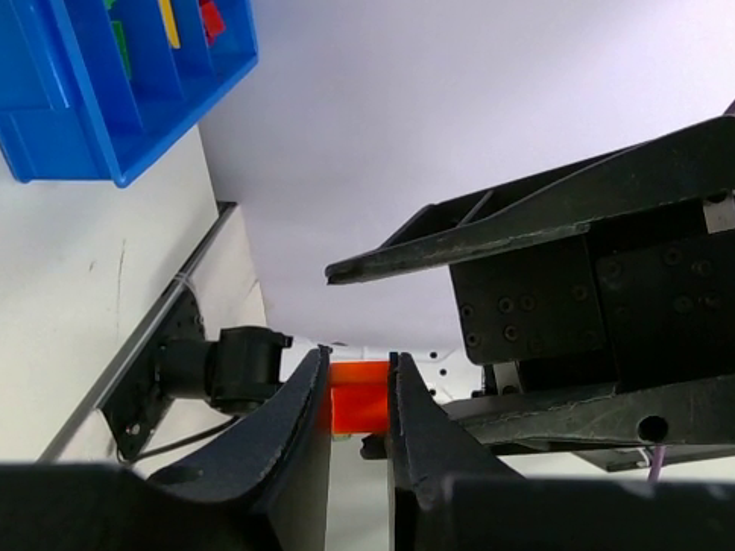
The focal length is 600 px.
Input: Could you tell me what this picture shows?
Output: A close-up from a robot's gripper shows its black fingers around an orange-red block, with another black gripper to the right and a blue compartment bin at the upper left.
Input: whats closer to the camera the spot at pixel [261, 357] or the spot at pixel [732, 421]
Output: The spot at pixel [732, 421].
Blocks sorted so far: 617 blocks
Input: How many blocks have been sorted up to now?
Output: 617 blocks
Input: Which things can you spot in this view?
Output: A blue divided bin with colourful pieces in it, black gripper fingers, an orange-red block, a second black robotic gripper, and a white surface.
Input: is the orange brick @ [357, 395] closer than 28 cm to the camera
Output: Yes.
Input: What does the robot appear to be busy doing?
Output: Gripping and moving a small block
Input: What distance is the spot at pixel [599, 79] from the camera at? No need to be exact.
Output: 69 cm.
